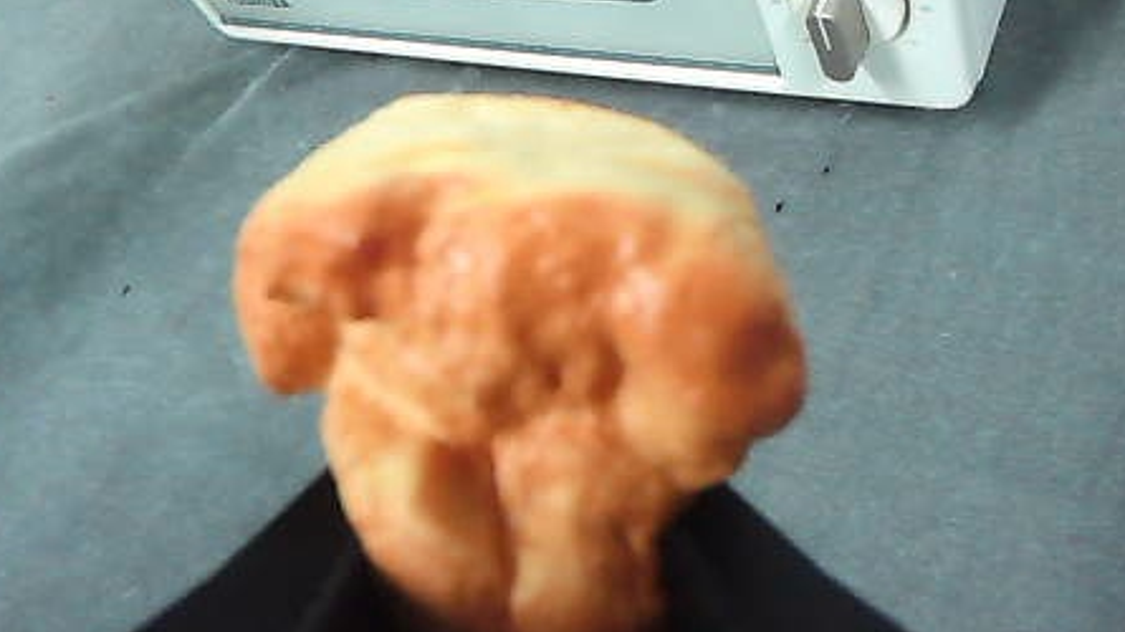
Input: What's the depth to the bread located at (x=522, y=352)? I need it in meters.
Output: It's 0.083m away.
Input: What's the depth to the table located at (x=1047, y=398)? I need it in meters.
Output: It's 0.340m away.
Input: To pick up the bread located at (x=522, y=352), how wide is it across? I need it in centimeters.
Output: Close to 3.9cm.
